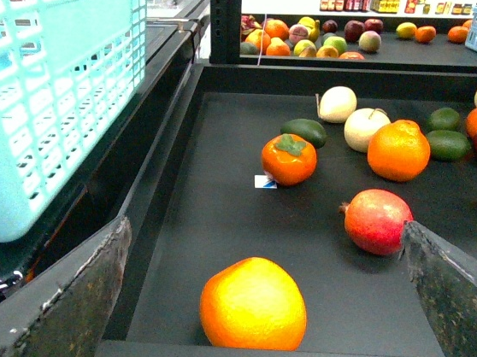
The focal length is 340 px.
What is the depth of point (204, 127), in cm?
75.6
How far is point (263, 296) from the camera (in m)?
0.295
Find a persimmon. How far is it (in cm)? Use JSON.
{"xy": [288, 159], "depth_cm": 54.7}
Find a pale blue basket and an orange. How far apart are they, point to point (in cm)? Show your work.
Pale blue basket: at (47, 77), depth ~ 23.2 cm
Orange: at (254, 304), depth ~ 29.0 cm
Difference across the image ~ 23.1 cm
Depth difference = 29.0 - 23.2 = 5.8 cm
Total distance = sqrt(difference across the image**2 + depth difference**2) = sqrt(23.1**2 + 5.8**2) = 23.8 cm
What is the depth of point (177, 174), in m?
0.598
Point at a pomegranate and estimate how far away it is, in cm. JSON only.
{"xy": [377, 221], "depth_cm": 40.9}
